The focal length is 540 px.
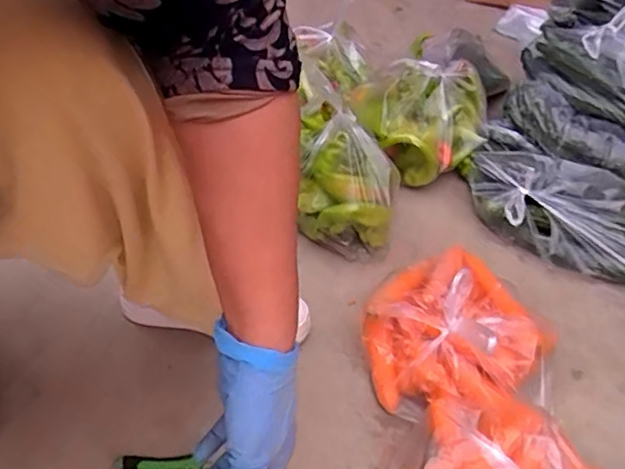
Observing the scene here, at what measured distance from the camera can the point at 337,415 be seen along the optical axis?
66.3cm

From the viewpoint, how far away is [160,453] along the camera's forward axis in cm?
60.4

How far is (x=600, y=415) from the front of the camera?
709 mm

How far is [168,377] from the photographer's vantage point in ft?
2.170

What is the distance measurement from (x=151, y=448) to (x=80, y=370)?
0.456 feet

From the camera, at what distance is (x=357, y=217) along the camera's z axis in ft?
2.550

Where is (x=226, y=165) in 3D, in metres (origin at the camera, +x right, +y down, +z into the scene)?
(-0.050, -0.041, 0.319)

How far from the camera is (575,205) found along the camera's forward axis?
2.910ft

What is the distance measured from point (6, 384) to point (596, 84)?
1075mm

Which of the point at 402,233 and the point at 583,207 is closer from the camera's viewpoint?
the point at 583,207

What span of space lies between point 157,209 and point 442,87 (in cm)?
79.3

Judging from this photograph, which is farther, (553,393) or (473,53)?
(473,53)

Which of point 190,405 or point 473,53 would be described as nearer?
point 190,405

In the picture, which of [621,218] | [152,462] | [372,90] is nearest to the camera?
[152,462]

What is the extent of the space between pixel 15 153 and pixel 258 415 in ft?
0.725

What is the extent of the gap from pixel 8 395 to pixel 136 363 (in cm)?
14.8

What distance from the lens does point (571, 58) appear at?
111.1 cm

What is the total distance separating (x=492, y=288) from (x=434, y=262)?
9.1 cm

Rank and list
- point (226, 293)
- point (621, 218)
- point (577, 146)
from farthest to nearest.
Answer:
point (577, 146) > point (621, 218) > point (226, 293)

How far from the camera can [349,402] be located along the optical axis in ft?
2.219

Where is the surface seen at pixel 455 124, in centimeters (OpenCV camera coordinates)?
(27.7, -21.2, 102.8)

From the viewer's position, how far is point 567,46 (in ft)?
3.685

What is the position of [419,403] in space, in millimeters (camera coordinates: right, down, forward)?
(135, 211, 675)
